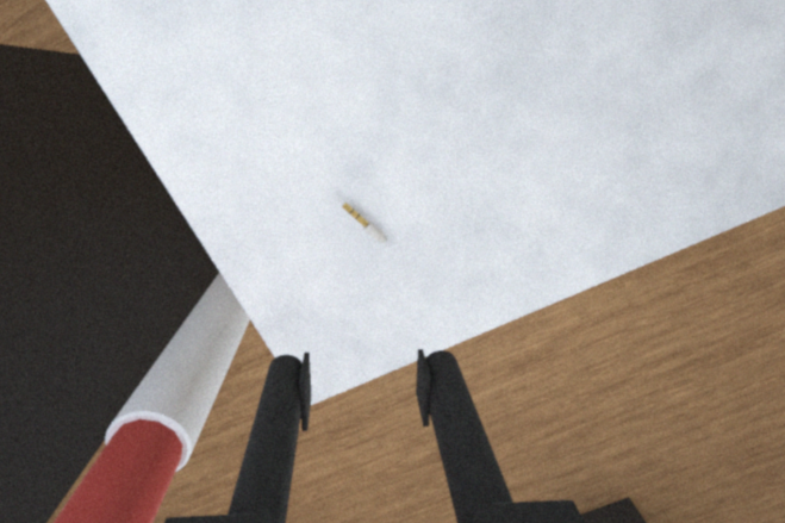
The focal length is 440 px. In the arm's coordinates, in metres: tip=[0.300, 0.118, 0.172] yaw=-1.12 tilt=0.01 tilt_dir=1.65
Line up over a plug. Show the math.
Plug: at (366, 225)
Going straight down, the gripper lands at: (356, 202)
Error right in the picture ≈ 0.010 m
Error up in the picture ≈ -0.021 m
Picture right, in the arm's axes = (cos(yaw), sin(yaw)) = (cos(-1.12), sin(-1.12)) = (0.436, -0.900)
Picture up, in the arm's axes = (-sin(yaw), cos(yaw)) = (0.900, 0.436)
Move = error right × picture right + error up × picture up = 0.010 × (0.436, -0.900) + (-0.021) × (0.900, 0.436) = (-0.015, -0.018) m
Goal = tip + move = (0.300, 0.118) + (-0.015, -0.018) = (0.285, 0.100) m
Distance to move = √((-0.015)² + (-0.018)²) = 0.023 m
Lined up before the move (within 0.02 m)? 0.023 ≥ 0.02, so no
